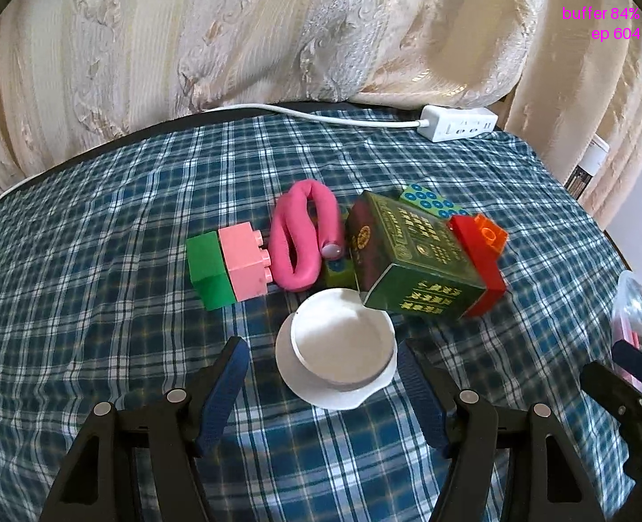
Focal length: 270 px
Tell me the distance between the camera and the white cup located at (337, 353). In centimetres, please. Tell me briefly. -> About 11.3 cm.
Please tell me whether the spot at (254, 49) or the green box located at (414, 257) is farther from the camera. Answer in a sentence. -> It would be the spot at (254, 49).
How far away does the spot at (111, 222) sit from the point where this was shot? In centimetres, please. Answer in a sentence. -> The spot at (111, 222) sits about 19.0 cm away.
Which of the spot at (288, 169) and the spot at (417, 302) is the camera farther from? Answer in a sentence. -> It would be the spot at (288, 169).
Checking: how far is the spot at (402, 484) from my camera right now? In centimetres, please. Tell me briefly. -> Around 9.7 cm.
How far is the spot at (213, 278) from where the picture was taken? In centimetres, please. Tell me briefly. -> Estimated at 13.2 cm.
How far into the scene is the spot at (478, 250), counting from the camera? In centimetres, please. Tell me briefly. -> 15.6 cm or so.
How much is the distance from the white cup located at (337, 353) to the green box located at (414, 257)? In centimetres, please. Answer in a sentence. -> I'd say 5.5 cm.
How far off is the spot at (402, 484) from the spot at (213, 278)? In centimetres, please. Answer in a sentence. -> That's roughly 14.3 cm.
